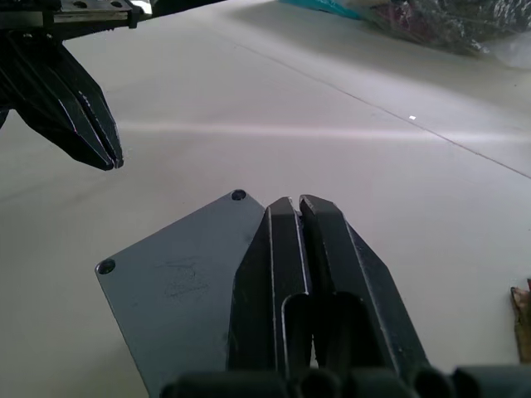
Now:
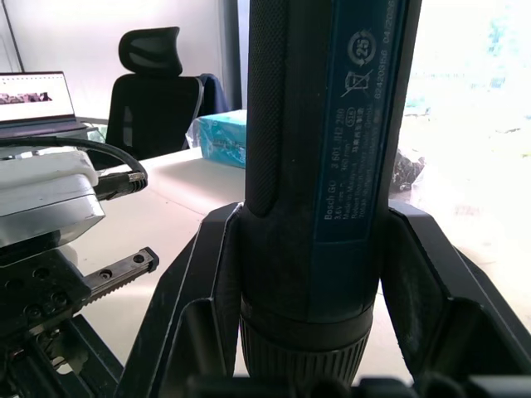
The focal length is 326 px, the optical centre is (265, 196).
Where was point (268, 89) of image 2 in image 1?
moved
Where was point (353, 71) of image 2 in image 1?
moved
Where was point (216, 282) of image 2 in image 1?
on the gripper
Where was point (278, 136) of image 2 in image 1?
moved
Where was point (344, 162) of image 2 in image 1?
moved
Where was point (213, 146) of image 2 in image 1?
out of view
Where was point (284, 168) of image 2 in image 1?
moved
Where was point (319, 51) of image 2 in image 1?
moved
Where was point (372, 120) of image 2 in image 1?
moved
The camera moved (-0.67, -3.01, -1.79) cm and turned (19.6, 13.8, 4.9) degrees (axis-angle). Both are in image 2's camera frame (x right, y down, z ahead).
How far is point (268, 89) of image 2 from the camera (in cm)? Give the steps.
In image 1: it moved, so can't triangulate
Depth by eye ~ 6.5 cm
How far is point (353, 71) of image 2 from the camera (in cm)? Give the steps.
In image 1: it moved, so can't triangulate
Depth by eye ~ 6.0 cm
